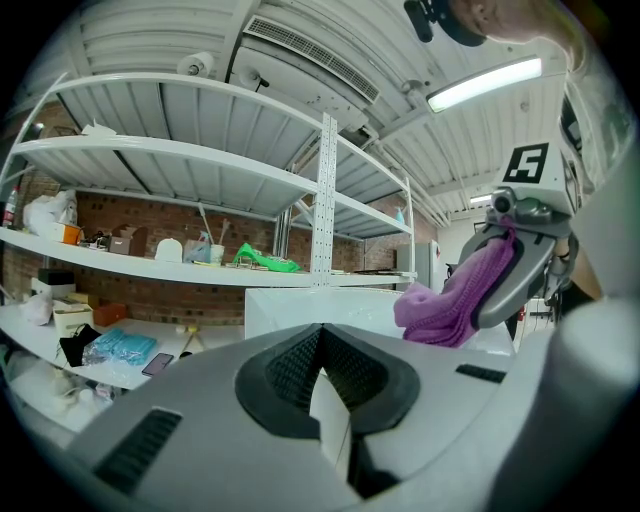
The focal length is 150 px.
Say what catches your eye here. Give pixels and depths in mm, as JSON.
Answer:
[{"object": "cloth", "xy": [451, 299], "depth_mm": 88}]

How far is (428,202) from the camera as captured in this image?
2.718m

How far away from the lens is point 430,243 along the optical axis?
1.786 m

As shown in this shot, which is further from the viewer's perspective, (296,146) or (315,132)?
(296,146)

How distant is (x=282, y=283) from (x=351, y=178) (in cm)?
113.1

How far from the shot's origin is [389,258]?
2194 mm

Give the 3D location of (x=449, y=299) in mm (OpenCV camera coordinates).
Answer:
(96, 35, 89)

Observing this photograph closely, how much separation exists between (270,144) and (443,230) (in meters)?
5.289

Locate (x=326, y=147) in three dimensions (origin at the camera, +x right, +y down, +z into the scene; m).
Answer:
(0.034, -0.570, 0.721)

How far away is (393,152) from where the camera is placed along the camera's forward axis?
1.982 metres

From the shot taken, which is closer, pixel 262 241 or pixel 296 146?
pixel 296 146

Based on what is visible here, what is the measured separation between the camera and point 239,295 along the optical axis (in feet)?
3.398

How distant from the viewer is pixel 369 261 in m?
1.902

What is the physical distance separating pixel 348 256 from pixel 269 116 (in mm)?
1446

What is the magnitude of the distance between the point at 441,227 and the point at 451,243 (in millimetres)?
613

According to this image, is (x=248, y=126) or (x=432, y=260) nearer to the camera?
(x=248, y=126)

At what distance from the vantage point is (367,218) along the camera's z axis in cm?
103.8

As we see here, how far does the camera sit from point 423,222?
3.312 meters
